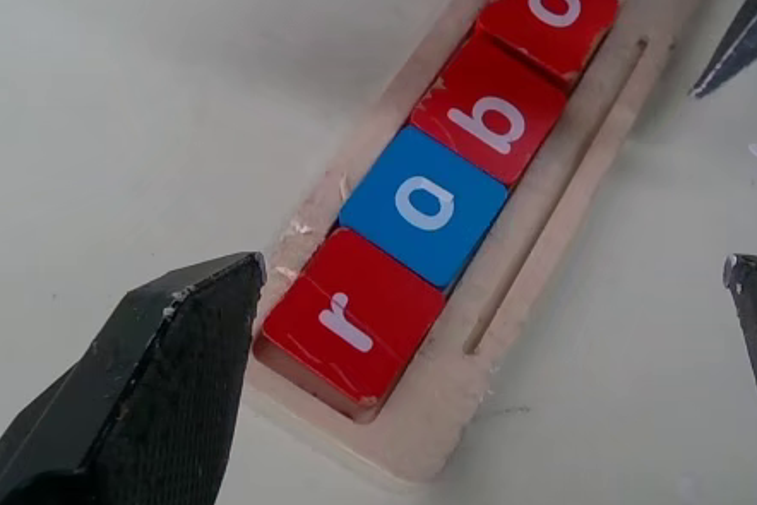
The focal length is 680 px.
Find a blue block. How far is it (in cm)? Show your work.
Position in the image: (425, 204)
Edges: (370, 171), (478, 241)
Size in pixels = sqrt((478 - 370)^2 + (241 - 171)^2) = 129 px
Actual size: about 3.1 cm
Distance = focal length * actual size / size in pixels = 680 * 3.1 / 129 = 16.3 cm
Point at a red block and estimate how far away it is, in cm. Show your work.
Position in the image: (490, 106)
Edges: (440, 75), (542, 143)
Size in pixels = sqrt((542 - 440)^2 + (143 - 75)^2) = 123 px
Actual size: about 3.1 cm
Distance = focal length * actual size / size in pixels = 680 * 3.1 / 123 = 17.1 cm
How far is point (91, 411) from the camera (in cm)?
6.1
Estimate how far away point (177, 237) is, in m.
0.16
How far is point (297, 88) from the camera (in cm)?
17.5
